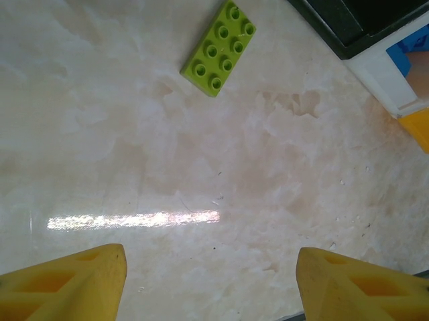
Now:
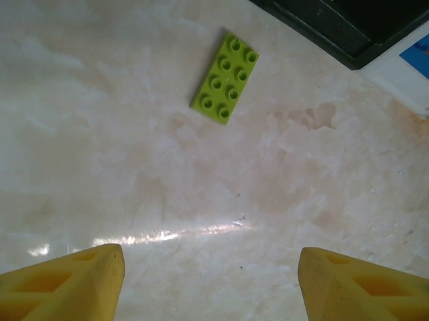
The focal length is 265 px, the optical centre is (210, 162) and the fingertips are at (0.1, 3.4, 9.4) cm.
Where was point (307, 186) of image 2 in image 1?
[285, 172]
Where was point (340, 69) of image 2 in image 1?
[329, 59]
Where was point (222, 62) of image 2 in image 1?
[219, 29]
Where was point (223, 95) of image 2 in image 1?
[216, 64]
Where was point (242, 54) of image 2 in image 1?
[240, 24]
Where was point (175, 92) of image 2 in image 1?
[166, 55]
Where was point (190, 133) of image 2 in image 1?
[178, 101]
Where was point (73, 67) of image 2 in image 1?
[56, 6]
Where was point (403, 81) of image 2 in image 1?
[384, 77]
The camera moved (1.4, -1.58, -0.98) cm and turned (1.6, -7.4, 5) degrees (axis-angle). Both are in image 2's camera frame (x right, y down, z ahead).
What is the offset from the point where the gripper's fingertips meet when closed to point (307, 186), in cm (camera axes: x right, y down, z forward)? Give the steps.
Same point in image 1: (285, 172)
Lens distortion: small
Corrected for the turn = (285, 172) rotated by (-1.6, 7.4, -5) degrees = (325, 172)
Disparity in x = 325 − 307 = 18 px
Pixels from centre = 325 − 210 = 115 px
Depth = (focal length × move right − pixels from centre × move ahead) / disparity = (265 × 1.4 − 115 × (-0.98)) / 18 = (371 − (-112.7)) / 18 = 483.7 / 18 = 26.9 cm
Right of the camera = (x − centre x) × depth / focal length = (307 − 210) × 26.9 / 265 = 9.8 cm
Down from the camera = (y − centre y) × depth / focal length = (186 − 162) × 26.9 / 265 = 2.4 cm
Offset = (right, down, depth) − fingertips = (9.8, 2.4, 26.9) − (0.1, 3.4, 9.4) = (9.7, -1.0, 17.5) cm
Between the fingers? no
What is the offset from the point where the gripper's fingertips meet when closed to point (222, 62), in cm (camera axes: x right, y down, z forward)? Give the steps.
Same point in image 1: (219, 29)
Lens distortion: small
Corrected for the turn = (219, 29) rotated by (-1.6, 7.4, -5) degrees = (242, 35)
Disparity in y = 35 − 62 = -27 px
Pixels from centre = 35 − 162 = -127 px
Depth = (focal length × move down − pixels from centre × move ahead) / disparity = (265 × (-1.58) − (-127) × (-0.98)) / (-27) = (-418.7 − 124.46) / (-27) = -543.16 / (-27) = 20.1 cm
Right of the camera = (x − centre x) × depth / focal length = (222 − 210) × 20.1 / 265 = 0.9 cm
Down from the camera = (y − centre y) × depth / focal length = (62 − 162) × 20.1 / 265 = -7.6 cm
Offset = (right, down, depth) − fingertips = (0.9, -7.6, 20.1) − (0.1, 3.4, 9.4) = (0.8, -11.0, 10.7) cm
Between the fingers? no
